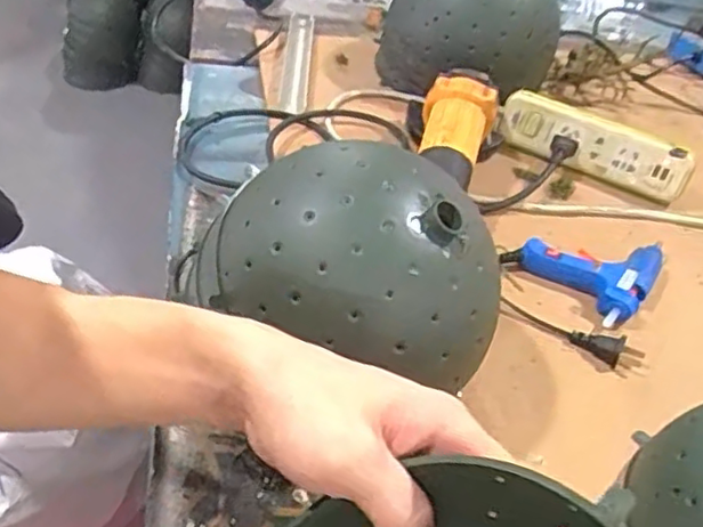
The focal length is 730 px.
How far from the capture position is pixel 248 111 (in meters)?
0.834

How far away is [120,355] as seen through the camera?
34.0 cm

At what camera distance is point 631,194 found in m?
0.792

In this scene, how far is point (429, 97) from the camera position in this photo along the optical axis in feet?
2.467

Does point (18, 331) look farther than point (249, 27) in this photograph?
No

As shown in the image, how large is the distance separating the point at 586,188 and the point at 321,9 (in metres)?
0.568

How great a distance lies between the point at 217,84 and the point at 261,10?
0.822 ft

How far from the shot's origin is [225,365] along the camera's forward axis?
316 millimetres

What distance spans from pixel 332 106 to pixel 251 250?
1.415 ft

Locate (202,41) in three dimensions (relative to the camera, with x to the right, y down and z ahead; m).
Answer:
(-0.202, -0.302, 0.980)

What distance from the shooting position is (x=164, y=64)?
2.340m

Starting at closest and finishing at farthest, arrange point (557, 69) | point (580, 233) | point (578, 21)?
point (580, 233), point (557, 69), point (578, 21)

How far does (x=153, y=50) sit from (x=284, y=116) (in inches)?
68.62

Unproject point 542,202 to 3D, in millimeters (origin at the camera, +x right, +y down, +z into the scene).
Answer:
(200, -64, 772)

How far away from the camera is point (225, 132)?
2.594ft

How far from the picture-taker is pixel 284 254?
0.439 m

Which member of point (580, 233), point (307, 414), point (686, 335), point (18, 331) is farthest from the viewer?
point (580, 233)

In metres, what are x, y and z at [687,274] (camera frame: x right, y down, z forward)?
(0.320, 0.010, 0.709)

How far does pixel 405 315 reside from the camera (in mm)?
431

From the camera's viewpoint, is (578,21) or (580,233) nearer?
(580,233)

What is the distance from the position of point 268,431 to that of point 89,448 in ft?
1.642

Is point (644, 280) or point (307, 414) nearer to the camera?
point (307, 414)

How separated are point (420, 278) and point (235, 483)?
0.589ft
